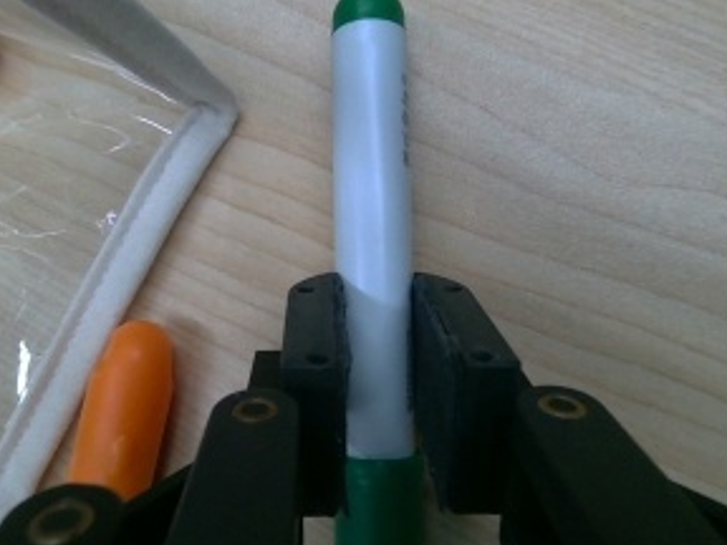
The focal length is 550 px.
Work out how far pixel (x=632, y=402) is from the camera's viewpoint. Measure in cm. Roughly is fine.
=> Estimated at 11 cm.
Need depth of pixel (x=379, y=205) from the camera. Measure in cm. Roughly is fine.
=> It's about 9 cm away.
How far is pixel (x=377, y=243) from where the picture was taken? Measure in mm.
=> About 87 mm from the camera.
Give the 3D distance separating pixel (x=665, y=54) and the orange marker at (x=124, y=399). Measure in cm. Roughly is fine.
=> roughly 13 cm
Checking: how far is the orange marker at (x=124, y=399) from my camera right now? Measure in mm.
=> Roughly 105 mm.
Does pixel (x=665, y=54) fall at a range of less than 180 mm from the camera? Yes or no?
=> Yes.
